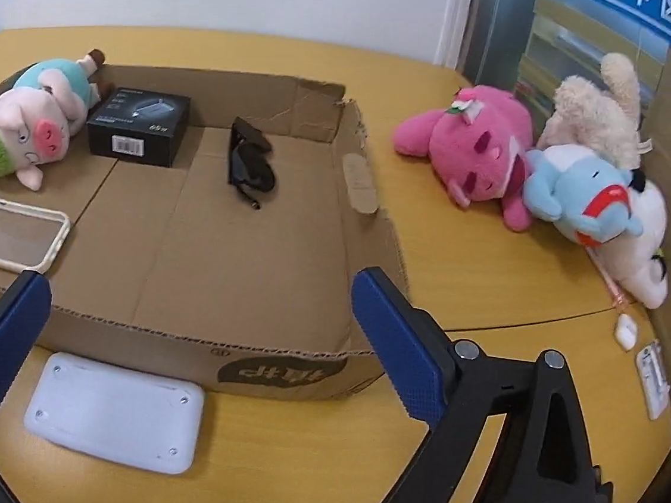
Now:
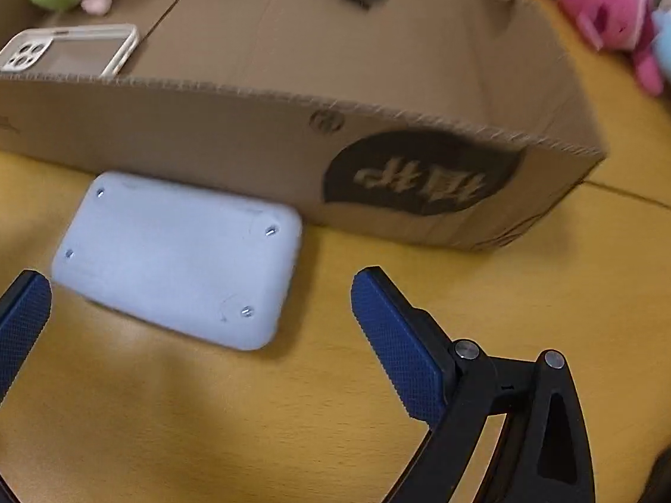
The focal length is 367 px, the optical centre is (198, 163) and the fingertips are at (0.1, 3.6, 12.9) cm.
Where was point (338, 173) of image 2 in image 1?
[227, 371]
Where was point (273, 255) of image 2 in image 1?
[187, 415]
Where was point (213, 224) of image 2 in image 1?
[142, 396]
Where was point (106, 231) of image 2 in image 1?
[66, 398]
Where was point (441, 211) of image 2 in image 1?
[299, 384]
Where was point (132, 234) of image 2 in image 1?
[85, 402]
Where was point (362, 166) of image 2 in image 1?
[243, 368]
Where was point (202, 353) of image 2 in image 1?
[142, 476]
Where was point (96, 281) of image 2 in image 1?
[61, 433]
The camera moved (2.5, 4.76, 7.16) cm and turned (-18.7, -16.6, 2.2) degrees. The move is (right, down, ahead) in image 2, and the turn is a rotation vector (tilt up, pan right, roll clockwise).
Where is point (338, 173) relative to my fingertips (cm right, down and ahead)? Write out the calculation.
Match in image 1: (227, 371)
Lens distortion: too large to triangulate
Depth by eye: about 12.2 cm
Right of the camera: about 4.9 cm
Down from the camera: about 0.3 cm
Offset = (right, down, depth) - fingertips = (4.9, 0.3, 12.2) - (0.1, 3.6, 12.9) = (4.8, -3.3, -0.7) cm
Between the fingers? no
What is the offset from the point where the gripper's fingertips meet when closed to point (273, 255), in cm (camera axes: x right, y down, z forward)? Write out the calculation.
Match in image 1: (187, 415)
Lens distortion: too large to triangulate
Depth by eye: about 13.9 cm
Right of the camera: about 3.0 cm
Down from the camera: about 3.6 cm
Offset = (right, down, depth) - fingertips = (3.0, 3.6, 13.9) - (0.1, 3.6, 12.9) = (2.9, 0.0, 1.0) cm
Between the fingers? maybe
